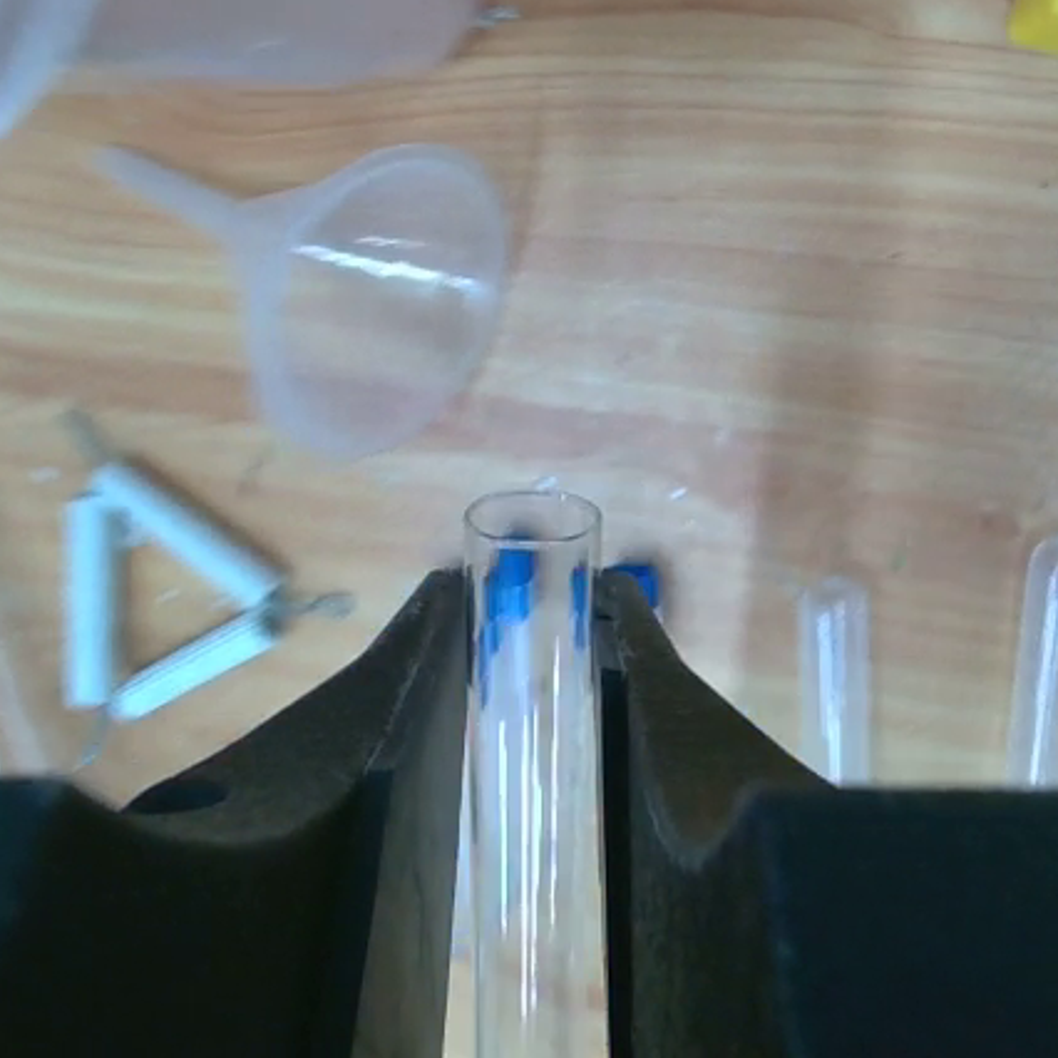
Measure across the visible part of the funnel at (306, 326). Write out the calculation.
Real size ≈ 6.0 cm
Opposite edges: (304, 186), (308, 444)
Apparent size = √((308 - 304)² + (444 - 186)²) = 258 px
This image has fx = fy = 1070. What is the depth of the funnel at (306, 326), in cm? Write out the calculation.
Distance from the camera = focal length · real size / apparent size = 1070 · 6.0 / 258 = 24.9 cm
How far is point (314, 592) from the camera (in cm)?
26.3
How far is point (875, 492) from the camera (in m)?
0.21
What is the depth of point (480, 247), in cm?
22.9
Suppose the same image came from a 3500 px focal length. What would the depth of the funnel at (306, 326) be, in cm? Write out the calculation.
Distance from the camera = focal length · real size / apparent size = 3500 · 6.0 / 258 = 81.4 cm
